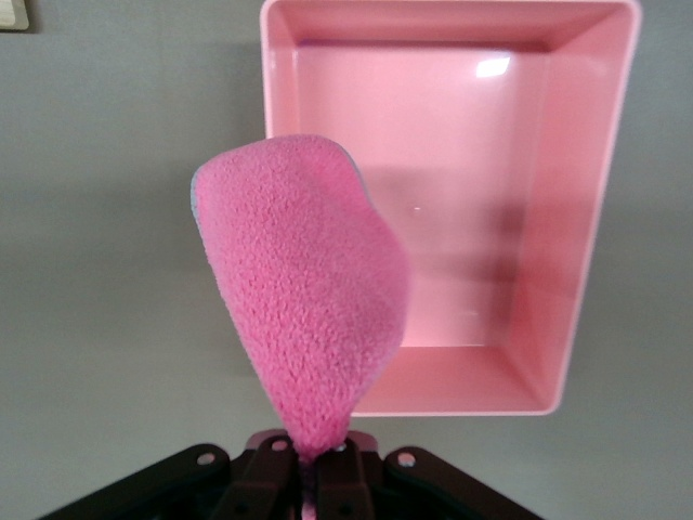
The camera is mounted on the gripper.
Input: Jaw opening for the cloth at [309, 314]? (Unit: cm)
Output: Maybe 6.3 cm.
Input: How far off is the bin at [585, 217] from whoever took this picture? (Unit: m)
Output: Somewhere near 0.322 m.
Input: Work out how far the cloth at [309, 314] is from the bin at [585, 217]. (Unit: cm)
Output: They're about 28.0 cm apart.
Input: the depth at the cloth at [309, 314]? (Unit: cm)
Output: Its depth is about 12.8 cm.
